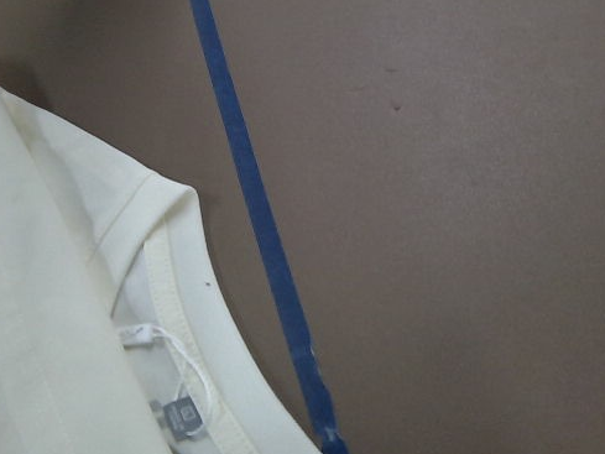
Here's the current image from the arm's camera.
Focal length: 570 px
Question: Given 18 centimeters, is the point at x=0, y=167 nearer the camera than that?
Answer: no

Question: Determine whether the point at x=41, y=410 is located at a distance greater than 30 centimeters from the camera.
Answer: no

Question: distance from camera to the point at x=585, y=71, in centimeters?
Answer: 25.2 centimeters from the camera.

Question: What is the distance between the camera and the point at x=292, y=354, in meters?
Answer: It's about 0.228 meters away.

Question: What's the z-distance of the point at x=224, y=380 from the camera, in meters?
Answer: That's 0.228 meters.

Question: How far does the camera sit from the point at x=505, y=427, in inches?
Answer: Somewhere near 8.0 inches.

